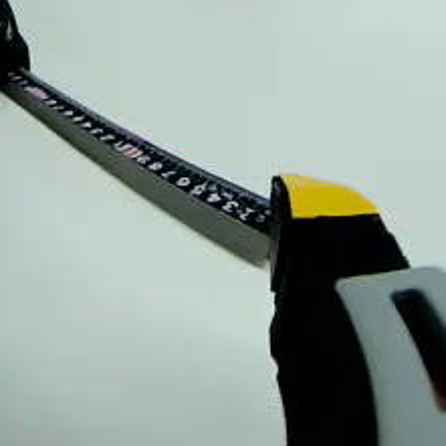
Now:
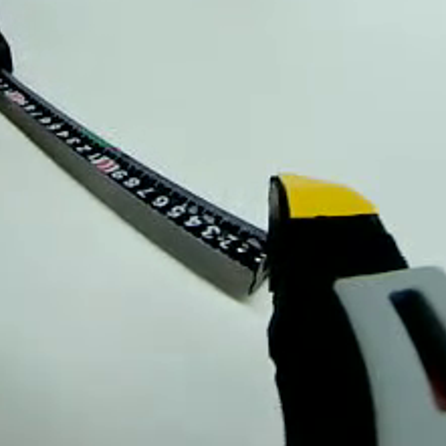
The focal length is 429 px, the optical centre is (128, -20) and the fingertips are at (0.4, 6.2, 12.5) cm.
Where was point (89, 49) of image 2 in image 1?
[102, 48]
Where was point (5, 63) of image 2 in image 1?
[23, 61]
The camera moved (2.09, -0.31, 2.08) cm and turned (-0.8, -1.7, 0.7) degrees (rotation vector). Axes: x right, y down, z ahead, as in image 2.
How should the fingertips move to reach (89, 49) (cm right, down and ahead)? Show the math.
Match in image 1: (102, 48)
Lens distortion: small
Corrected for the turn = (102, 48) rotated by (0.8, 1.7, -0.7) degrees = (116, 42)
Disparity in x = 116 - 89 = 27 px
Pixels from centre = 116 - 128 = -12 px
Depth = (focal length × move right - pixels from centre × move ahead) / disparity = (429 × 2.09 - (-12) × 2.08) / 27 = (896.61 - (-24.96)) / 27 = 921.57 / 27 = 34.1 cm
Right of the camera = (x - centre x) × depth / focal length = (89 - 128) × 34.1 / 429 = -3.1 cm
Down from the camera = (y - centre y) × depth / focal length = (49 - (-20)) × 34.1 / 429 = 5.5 cm
From the fingertips = (right, down, depth) - fingertips = (-3.1, 5.5, 34.1) - (0.4, 6.2, 12.5) = (-3.5, -0.7, 21.6) cm
If I closed now, would that point be between the fingertips? no
